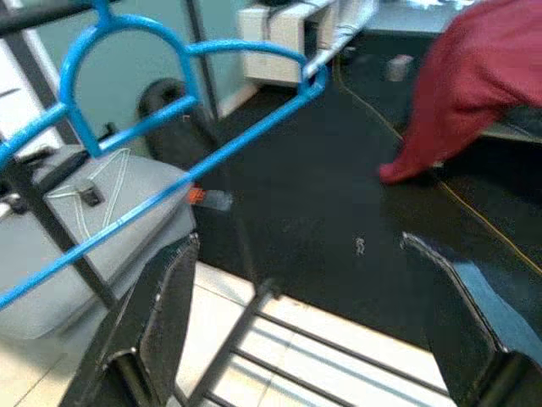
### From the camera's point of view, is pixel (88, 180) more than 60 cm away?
Yes.

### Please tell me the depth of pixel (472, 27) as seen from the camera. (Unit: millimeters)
Depth: 1216 mm.

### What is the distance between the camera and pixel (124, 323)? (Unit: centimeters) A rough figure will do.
It's 7 cm away.

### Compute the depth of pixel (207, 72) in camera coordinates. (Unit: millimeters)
529 mm from the camera.

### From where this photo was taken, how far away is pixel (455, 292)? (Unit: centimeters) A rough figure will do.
Estimated at 8 cm.

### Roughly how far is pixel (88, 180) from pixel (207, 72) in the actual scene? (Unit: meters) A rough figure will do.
I'd say 0.59 m.

